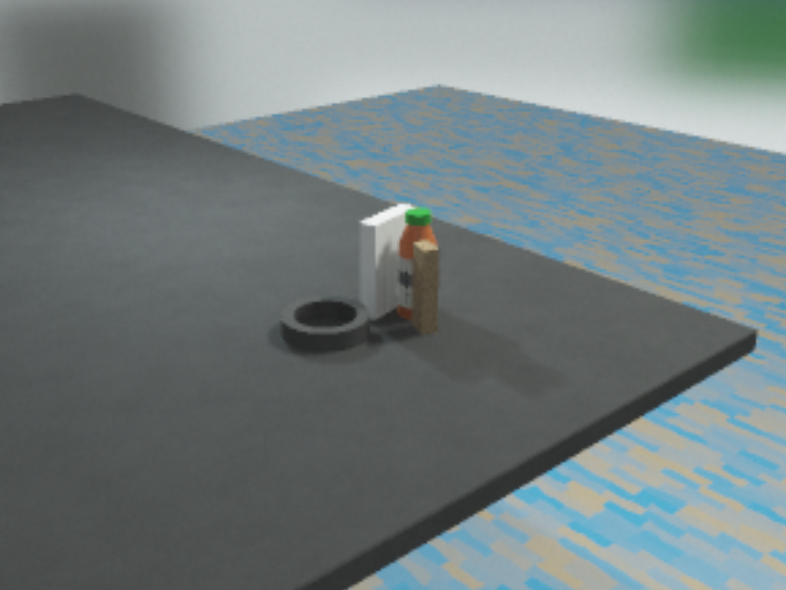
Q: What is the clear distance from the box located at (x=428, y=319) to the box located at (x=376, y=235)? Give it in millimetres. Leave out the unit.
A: 43
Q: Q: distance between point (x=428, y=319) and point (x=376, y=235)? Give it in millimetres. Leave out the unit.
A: 116
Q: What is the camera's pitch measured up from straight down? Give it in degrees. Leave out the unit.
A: 66
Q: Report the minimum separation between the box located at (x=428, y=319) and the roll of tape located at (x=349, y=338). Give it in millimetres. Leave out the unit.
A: 52
